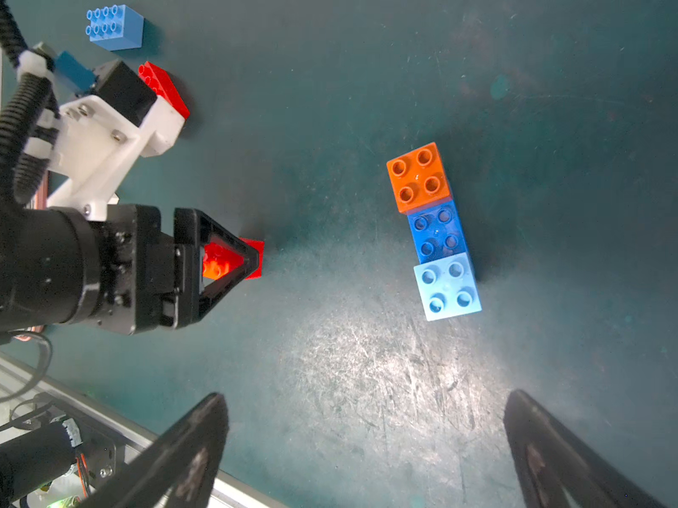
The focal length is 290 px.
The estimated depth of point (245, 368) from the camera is 11.2 inches.
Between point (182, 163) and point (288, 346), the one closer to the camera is point (288, 346).
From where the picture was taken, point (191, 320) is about 7.0 inches away.
